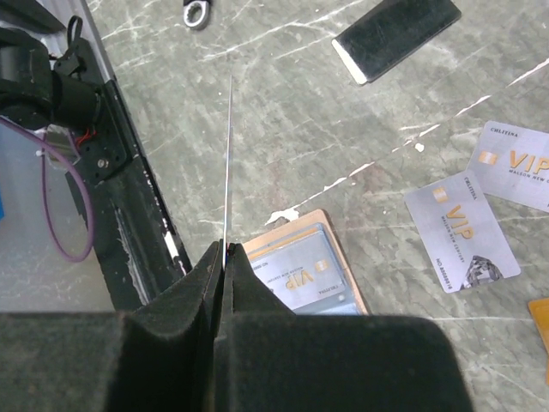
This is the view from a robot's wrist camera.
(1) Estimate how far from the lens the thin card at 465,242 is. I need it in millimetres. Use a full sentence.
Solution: The estimated depth of the thin card at 465,242 from the camera is 289 millimetres.
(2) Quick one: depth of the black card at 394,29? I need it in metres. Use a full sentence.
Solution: Measured from the camera, the black card at 394,29 is 0.320 metres away.
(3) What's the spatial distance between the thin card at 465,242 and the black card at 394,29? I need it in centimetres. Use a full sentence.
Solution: The vector from the thin card at 465,242 to the black card at 394,29 has a length of 18.8 centimetres.
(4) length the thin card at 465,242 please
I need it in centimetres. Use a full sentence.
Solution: From one end to the other, the thin card at 465,242 is roughly 8.5 centimetres.
